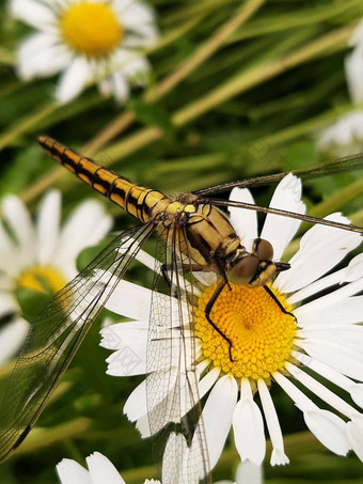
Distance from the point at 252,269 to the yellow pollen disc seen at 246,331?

It's about 1.0 cm.

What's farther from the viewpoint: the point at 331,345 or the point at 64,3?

the point at 64,3

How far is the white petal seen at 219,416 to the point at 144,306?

approx 2.0 cm

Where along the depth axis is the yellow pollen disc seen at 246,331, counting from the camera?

Approximately 15.9 cm.

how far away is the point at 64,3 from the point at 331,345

Around 11.8 cm.

